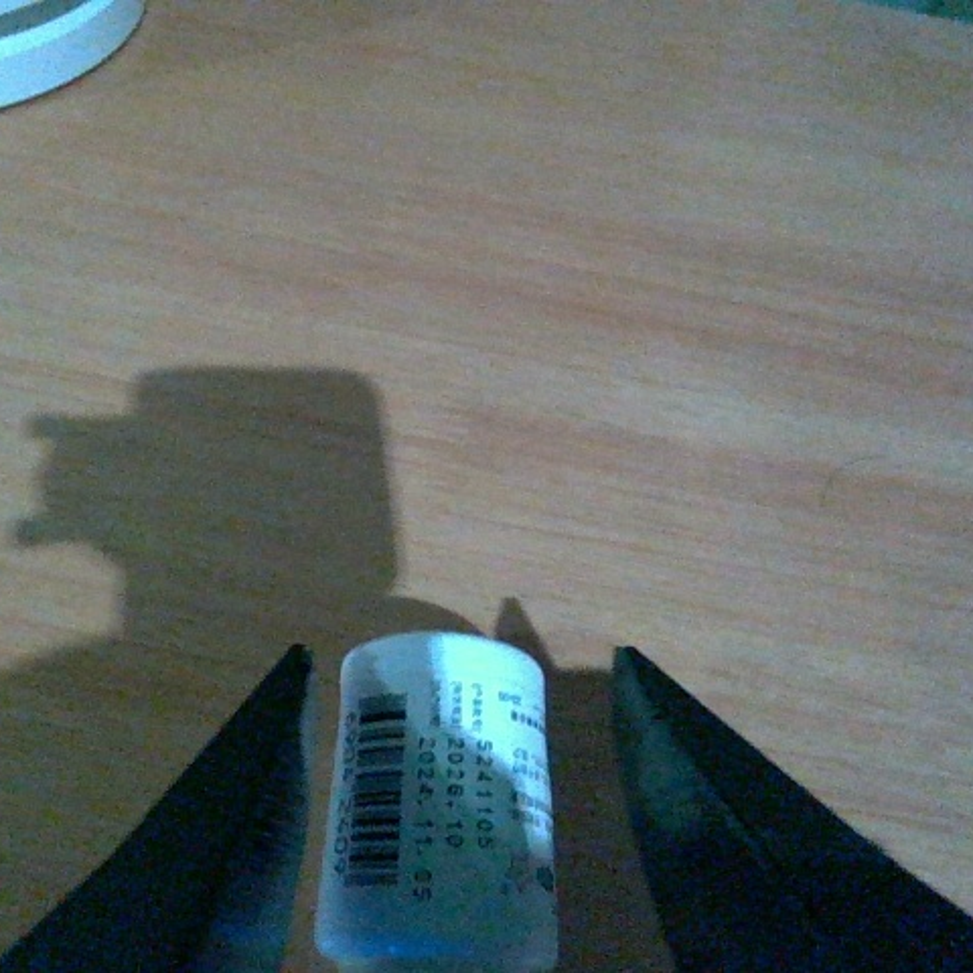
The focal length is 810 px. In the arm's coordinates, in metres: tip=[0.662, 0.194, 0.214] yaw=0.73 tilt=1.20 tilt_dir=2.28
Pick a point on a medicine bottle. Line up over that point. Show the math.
Medicine bottle: at (436, 813)
Going straight down, the gripper lands at: (455, 677)
Gap right in the picture: about -0.003 m
Gap up in the picture: about -0.016 m
Picture right, in the arm's axes = (cos(yaw), sin(yaw)) = (cos(0.73), sin(0.73)) = (0.745, 0.667)
Picture up, in the arm's axes = (-sin(yaw), cos(yaw)) = (-0.667, 0.745)
Move = gap right * picture right + gap up * picture up = -0.003 * (0.745, 0.667) + (-0.016) * (-0.667, 0.745) = (0.008, -0.014) m
Goal = tip + move = (0.662, 0.194) + (0.008, -0.014) = (0.670, 0.180) m
Distance to move = sqrt(0.008^2 + (-0.014)^2) = 0.016 m
Lined up before the move (within 0.02 m)? 0.016 < 0.02, so yes
